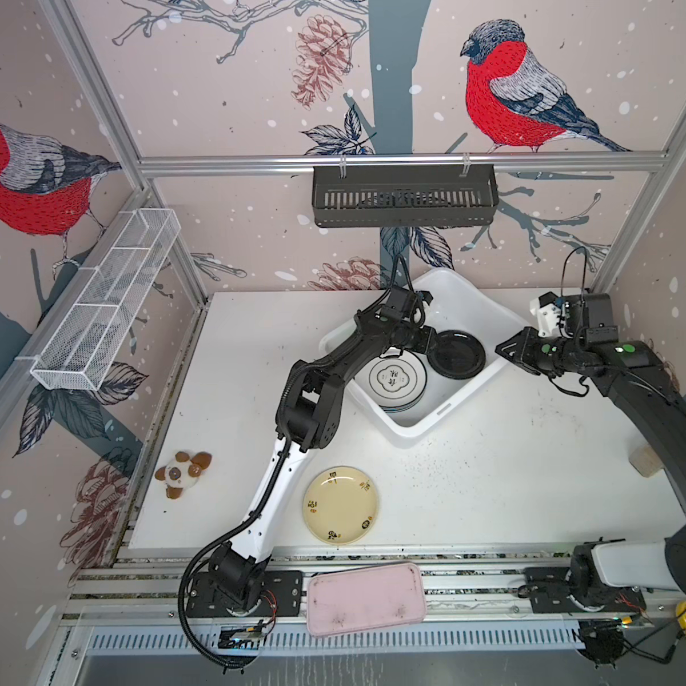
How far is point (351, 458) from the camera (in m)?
0.915
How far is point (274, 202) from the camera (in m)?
1.054
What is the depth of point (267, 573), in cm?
76.6
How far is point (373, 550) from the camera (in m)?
0.817
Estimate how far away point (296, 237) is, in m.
1.125
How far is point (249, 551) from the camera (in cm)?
65.7
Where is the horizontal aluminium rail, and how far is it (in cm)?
(398, 164), 92.3 cm
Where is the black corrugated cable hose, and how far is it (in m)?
(247, 518), 0.665 m
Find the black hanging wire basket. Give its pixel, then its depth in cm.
(345, 196), 95.6 cm
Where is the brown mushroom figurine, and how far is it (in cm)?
(179, 471), 86.3 cm
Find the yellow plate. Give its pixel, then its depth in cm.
(340, 505), 85.1 cm
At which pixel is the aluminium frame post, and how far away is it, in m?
(151, 202), 0.983 m
